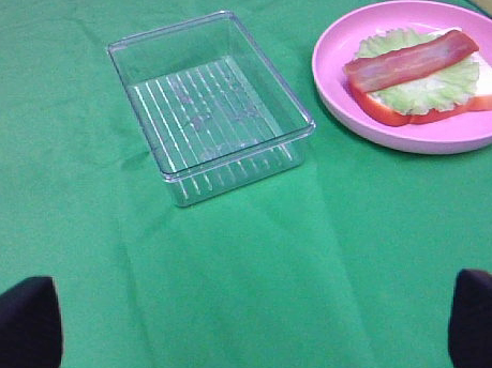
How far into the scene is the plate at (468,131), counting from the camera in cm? 47.9
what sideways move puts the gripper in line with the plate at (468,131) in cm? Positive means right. 19.9
